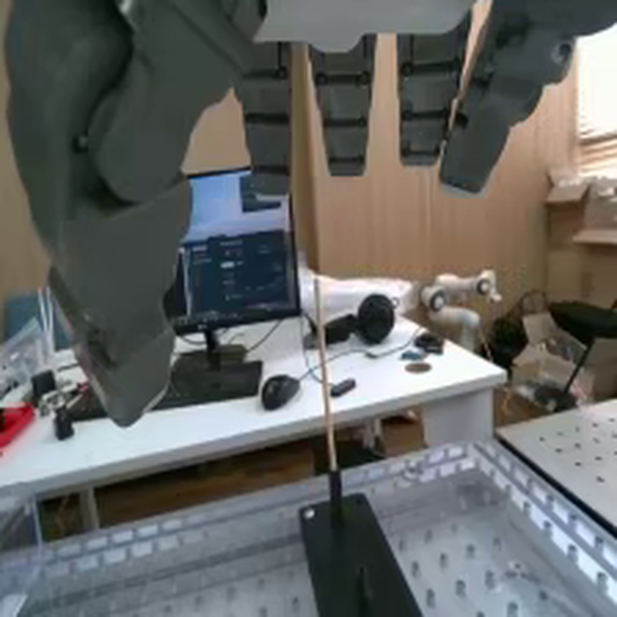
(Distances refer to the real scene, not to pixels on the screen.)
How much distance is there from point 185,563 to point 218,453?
1.191 feet

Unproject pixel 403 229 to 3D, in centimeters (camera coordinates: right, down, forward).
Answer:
(65.8, -42.3, 273.6)

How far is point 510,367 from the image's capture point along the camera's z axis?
2.846 m

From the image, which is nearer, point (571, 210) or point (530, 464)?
point (530, 464)

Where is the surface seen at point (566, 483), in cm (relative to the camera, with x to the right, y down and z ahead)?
(25.3, 13.3, 37.3)

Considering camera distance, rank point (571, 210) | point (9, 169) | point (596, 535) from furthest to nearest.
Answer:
point (571, 210), point (9, 169), point (596, 535)

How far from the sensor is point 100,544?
1.221ft

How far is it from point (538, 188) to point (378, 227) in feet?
4.553

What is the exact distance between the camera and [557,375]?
2.082 m

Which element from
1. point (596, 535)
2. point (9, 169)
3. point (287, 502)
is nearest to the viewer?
point (596, 535)

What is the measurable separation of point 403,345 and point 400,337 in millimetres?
59

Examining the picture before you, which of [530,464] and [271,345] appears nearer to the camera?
[530,464]

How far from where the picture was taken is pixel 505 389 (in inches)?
104.21

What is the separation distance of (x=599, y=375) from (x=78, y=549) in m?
2.456

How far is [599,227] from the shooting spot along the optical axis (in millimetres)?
2689

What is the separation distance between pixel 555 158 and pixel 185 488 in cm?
319.6

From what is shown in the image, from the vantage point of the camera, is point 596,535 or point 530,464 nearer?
point 596,535

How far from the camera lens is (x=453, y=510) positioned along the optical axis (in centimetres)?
35.9

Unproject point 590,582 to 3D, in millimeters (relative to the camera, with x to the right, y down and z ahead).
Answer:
(205, 153, 277)

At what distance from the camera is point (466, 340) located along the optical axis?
2681 millimetres

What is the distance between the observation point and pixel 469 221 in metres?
2.890

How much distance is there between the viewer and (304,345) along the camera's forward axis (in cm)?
111.0

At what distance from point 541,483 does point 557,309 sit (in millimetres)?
2370
